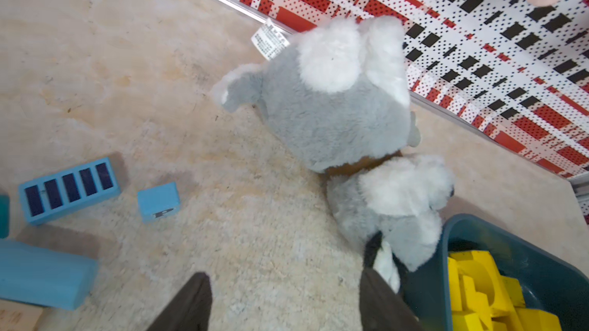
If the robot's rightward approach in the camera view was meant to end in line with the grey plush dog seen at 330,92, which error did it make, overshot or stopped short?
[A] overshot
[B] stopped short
[B]
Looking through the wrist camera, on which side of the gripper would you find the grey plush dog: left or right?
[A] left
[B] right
[B]
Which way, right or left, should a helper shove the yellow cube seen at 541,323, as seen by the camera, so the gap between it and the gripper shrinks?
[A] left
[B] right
[A]
